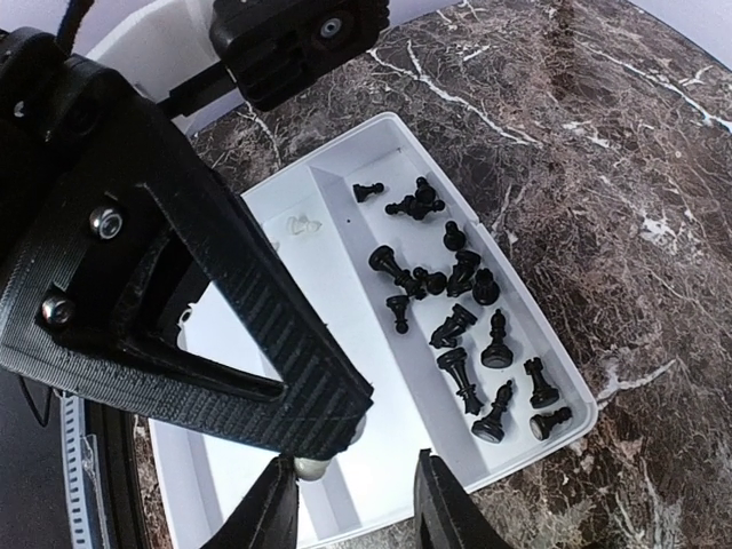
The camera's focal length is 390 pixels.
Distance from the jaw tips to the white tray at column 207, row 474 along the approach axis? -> Approx. 10.3 cm.
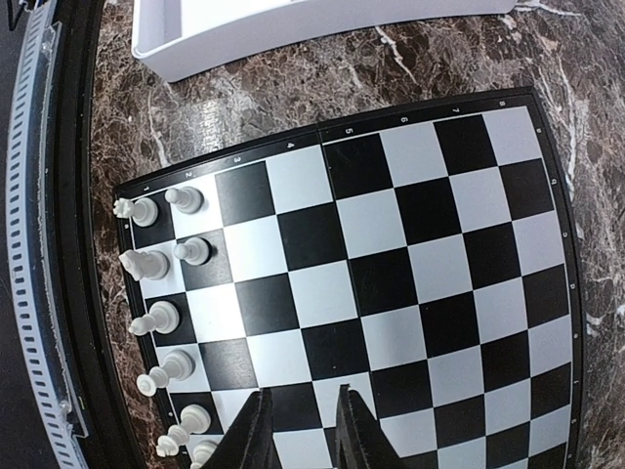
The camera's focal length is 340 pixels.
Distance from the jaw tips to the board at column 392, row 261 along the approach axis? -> Approx. 8.6 cm.
